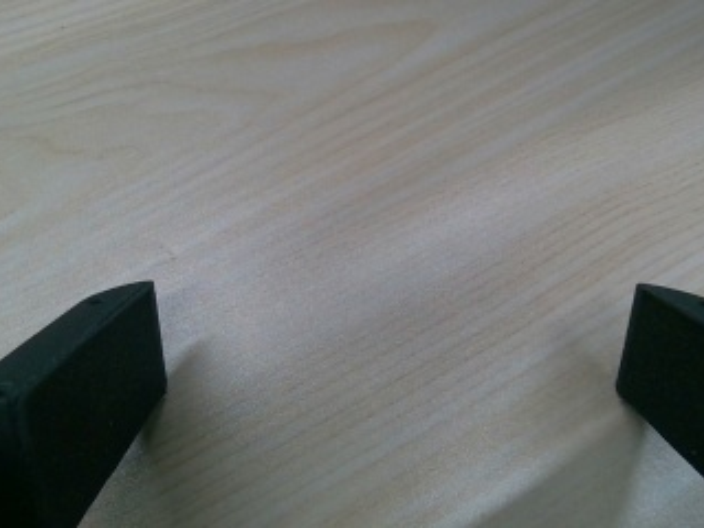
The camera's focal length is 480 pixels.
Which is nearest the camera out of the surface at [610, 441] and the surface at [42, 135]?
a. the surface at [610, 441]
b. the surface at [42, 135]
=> a.
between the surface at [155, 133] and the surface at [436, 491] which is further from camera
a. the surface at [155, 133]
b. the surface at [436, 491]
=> a.
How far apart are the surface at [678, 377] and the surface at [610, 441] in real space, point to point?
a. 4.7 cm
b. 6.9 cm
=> a.
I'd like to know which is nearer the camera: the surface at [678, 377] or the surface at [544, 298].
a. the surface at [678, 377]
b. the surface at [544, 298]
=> a.
